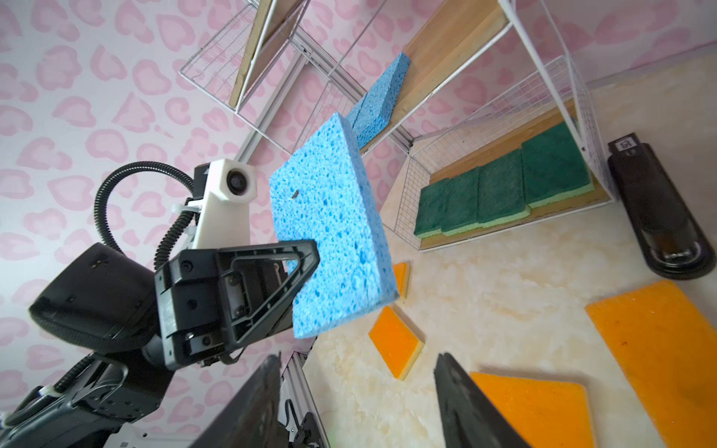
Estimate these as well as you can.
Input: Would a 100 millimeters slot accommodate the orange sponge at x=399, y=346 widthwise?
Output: yes
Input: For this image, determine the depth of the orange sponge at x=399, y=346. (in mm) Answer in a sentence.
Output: It's roughly 436 millimeters from the lens.
